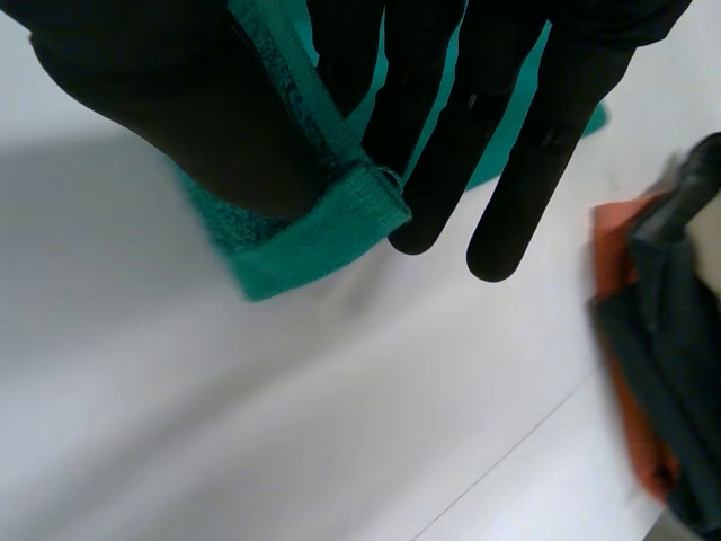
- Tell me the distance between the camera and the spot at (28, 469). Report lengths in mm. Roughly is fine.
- 143 millimetres
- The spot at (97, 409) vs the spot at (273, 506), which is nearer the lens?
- the spot at (97, 409)
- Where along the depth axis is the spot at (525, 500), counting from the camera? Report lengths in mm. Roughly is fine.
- 255 millimetres
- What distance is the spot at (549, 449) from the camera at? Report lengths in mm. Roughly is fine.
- 269 millimetres
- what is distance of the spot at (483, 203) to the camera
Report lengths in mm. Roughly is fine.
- 261 millimetres
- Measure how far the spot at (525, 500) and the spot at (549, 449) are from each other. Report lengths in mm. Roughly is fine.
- 34 millimetres
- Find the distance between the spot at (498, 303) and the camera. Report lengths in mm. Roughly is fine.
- 259 millimetres
